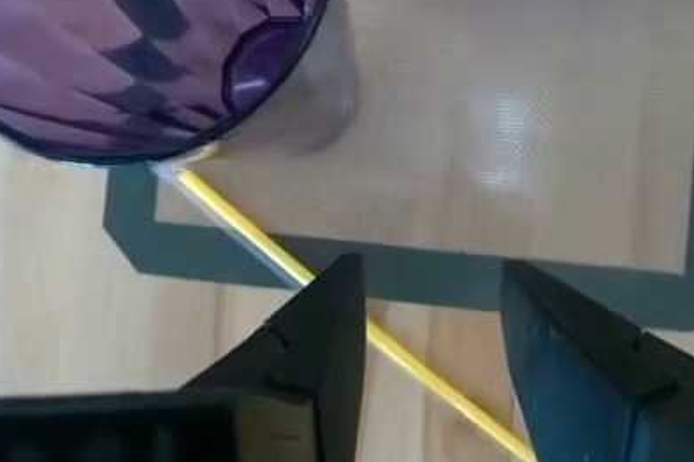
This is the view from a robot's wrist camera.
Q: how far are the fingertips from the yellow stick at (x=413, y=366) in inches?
9.0
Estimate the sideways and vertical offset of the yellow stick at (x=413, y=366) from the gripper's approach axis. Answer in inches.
right by 0.1; down by 6.0
